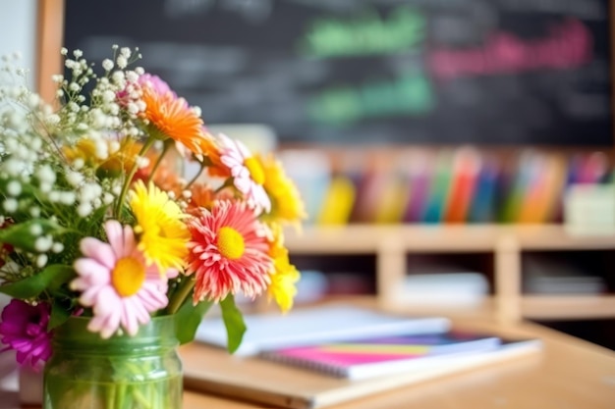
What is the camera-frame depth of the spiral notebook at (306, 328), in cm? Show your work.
Edges: (199, 341), (441, 317)
Real size across the view ≈ 21.6 cm
Size in the image = √((441 − 199)² + (341 − 317)²) = 243 px
Focal length ≈ 1610 px
Depth = focal length × real size / size in the image = 1610 × 21.6 / 243 = 143.1 cm
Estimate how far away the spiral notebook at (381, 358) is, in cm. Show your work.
Edges: (271, 360), (499, 337)
Real size across the view ≈ 17.7 cm
Size in the image = √((499 − 271)² + (360 − 337)²) = 229 px
Depth = focal length × real size / size in the image = 1610 × 17.7 / 229 = 124.4 cm
